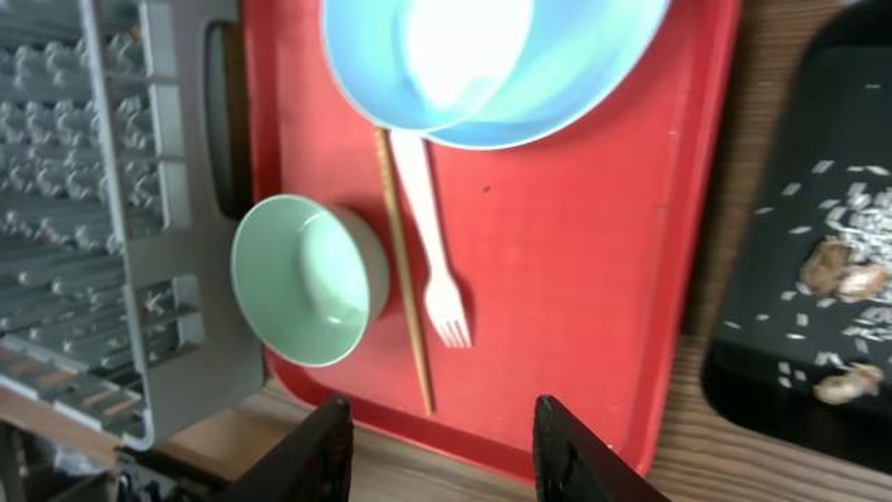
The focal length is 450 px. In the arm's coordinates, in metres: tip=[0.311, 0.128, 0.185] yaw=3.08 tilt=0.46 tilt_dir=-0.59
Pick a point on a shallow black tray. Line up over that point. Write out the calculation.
Shallow black tray: at (834, 130)
Spot straight below the gripper: (572, 248)
Error right in the picture ~ 0.114 m
Error up in the picture ~ 0.065 m
Picture right, in the arm's axes = (cos(yaw), sin(yaw)) = (cos(3.08), sin(3.08)) = (-0.998, 0.062)
Picture up, in the arm's axes = (-sin(yaw), cos(yaw)) = (-0.062, -0.998)
Move = error right * picture right + error up * picture up = 0.114 * (-0.998, 0.062) + 0.065 * (-0.062, -0.998) = (-0.118, -0.058) m
New position = tip + move = (0.311, 0.128) + (-0.118, -0.058) = (0.193, 0.070) m
Length of the move = sqrt((-0.118)**2 + (-0.058)**2) = 0.131 m
Lined up before the move (within 0.02 m)? 0.131 >= 0.02, so no
